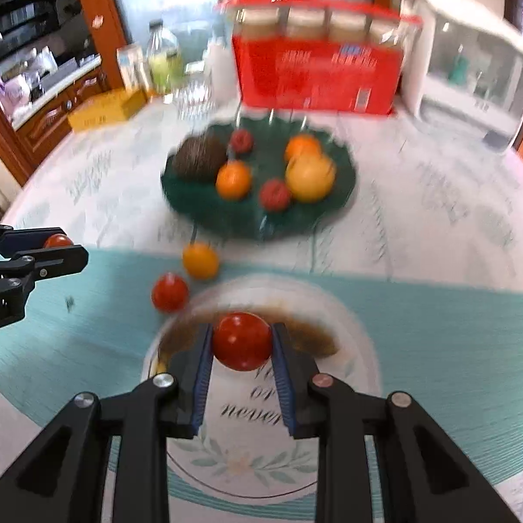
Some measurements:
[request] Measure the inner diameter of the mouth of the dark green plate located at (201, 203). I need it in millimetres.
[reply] 214 millimeters
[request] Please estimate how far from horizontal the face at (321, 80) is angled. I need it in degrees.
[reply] 83 deg
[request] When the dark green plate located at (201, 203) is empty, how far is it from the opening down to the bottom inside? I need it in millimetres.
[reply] 18 millimeters
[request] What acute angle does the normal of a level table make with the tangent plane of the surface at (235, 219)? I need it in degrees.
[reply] 70 deg
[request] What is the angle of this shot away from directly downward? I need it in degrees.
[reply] 31 deg
